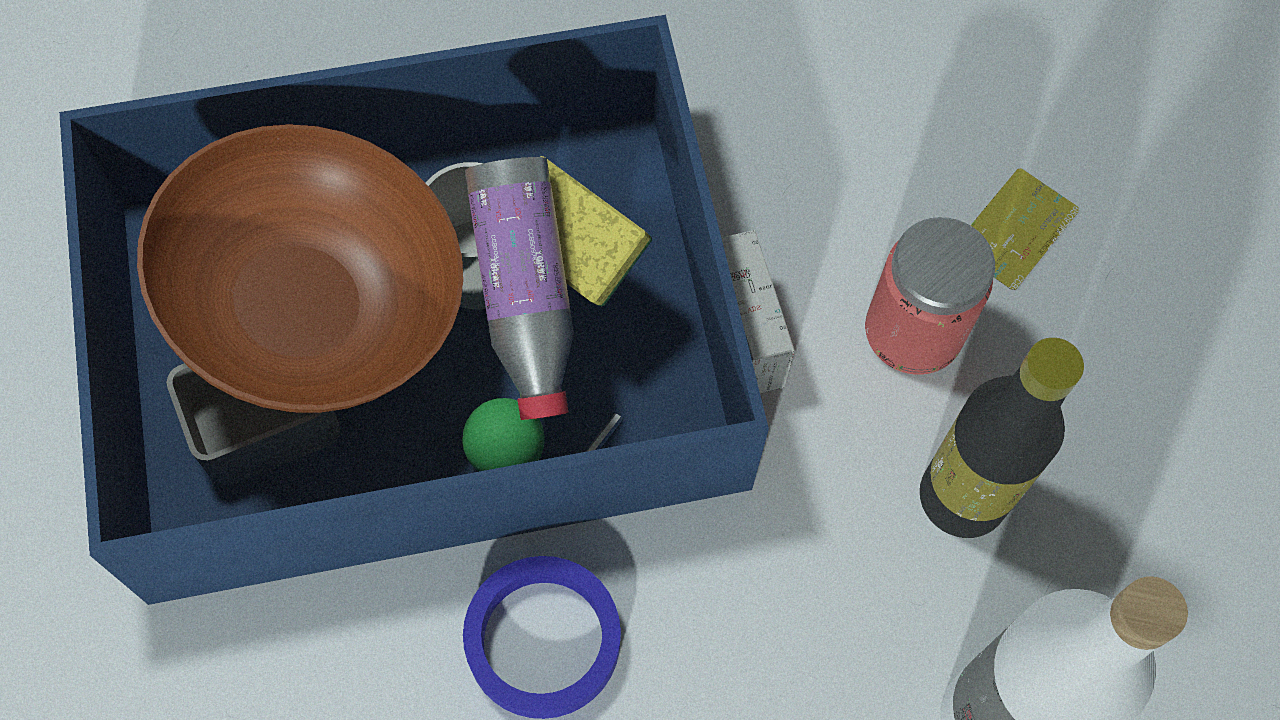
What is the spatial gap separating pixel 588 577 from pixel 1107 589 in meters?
0.340

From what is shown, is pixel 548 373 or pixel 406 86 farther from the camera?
pixel 406 86

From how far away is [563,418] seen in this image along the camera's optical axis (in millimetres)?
1043

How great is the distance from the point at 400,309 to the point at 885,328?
1.047 ft

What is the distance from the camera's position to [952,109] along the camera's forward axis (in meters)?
1.144

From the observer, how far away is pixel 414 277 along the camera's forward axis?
0.999 m

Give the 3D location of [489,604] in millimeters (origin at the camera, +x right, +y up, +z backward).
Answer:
(-95, -154, -973)

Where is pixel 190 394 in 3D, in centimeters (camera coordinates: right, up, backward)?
(-30.0, -2.3, -102.8)

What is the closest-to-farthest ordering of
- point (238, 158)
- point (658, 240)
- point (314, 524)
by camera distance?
point (314, 524) < point (238, 158) < point (658, 240)

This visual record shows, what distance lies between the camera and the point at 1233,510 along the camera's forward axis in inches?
40.48

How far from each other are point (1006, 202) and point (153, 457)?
0.623 metres

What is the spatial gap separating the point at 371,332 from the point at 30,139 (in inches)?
13.14

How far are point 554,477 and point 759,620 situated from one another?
0.583 ft

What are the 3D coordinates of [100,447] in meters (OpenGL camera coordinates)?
(-0.323, -0.052, -0.921)

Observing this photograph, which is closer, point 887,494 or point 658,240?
point 887,494

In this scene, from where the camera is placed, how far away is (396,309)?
39.23 inches

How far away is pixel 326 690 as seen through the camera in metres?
0.973

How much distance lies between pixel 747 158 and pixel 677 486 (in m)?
0.273

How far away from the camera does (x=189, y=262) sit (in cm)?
96.4

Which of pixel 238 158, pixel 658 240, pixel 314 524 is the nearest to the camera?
pixel 314 524

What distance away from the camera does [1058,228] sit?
1107 mm

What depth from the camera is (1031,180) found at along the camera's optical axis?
1121 millimetres

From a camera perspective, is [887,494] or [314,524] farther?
[887,494]
